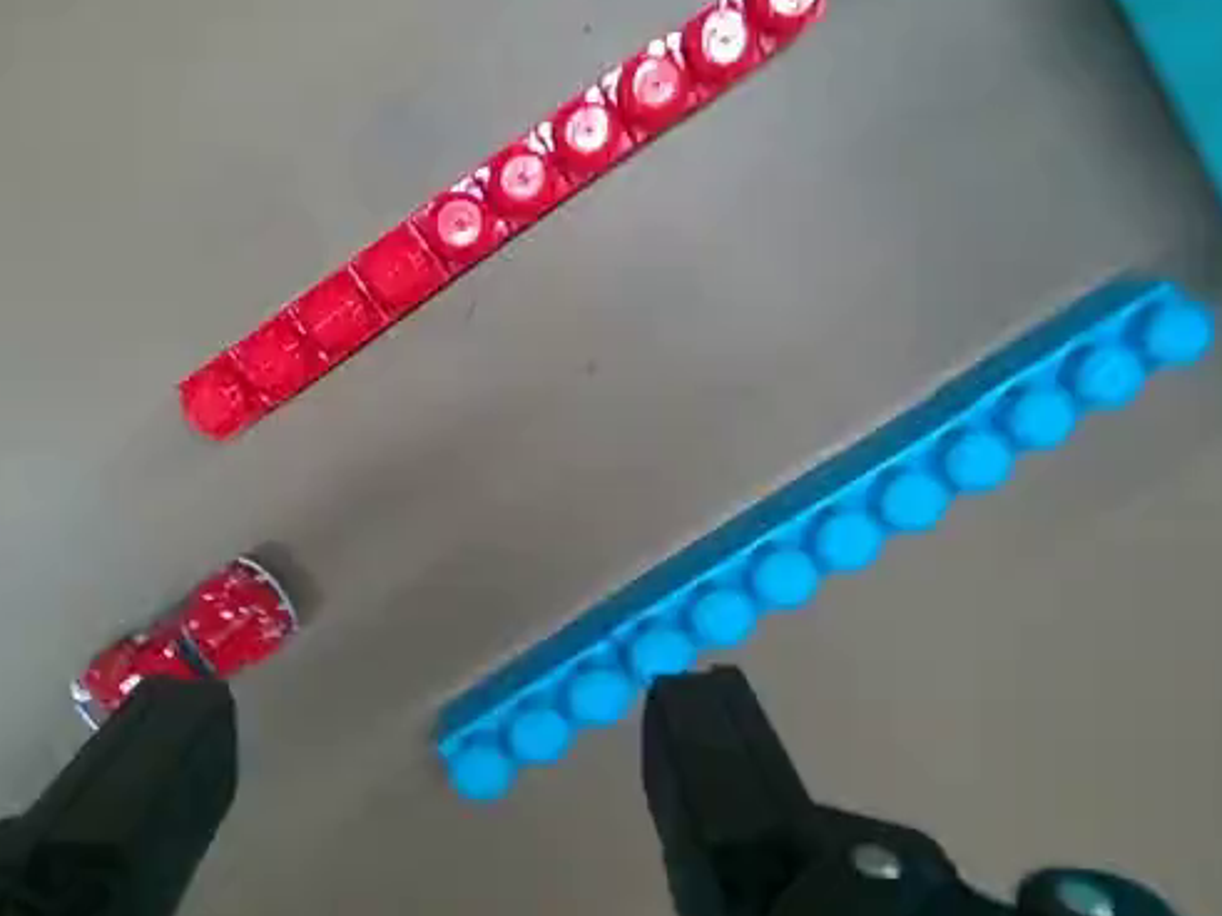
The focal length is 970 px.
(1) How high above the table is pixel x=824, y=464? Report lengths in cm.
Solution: about 0.0 cm
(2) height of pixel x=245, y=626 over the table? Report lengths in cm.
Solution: about 3.1 cm
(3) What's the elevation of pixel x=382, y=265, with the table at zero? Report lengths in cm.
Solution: about 4.8 cm
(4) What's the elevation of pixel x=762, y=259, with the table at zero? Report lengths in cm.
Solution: about 0.0 cm
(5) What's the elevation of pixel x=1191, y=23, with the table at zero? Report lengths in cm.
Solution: about 3.7 cm
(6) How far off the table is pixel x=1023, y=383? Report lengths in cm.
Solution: about 3.5 cm
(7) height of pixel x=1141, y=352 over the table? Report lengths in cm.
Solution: about 4.7 cm
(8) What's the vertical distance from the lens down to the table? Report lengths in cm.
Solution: about 44.5 cm
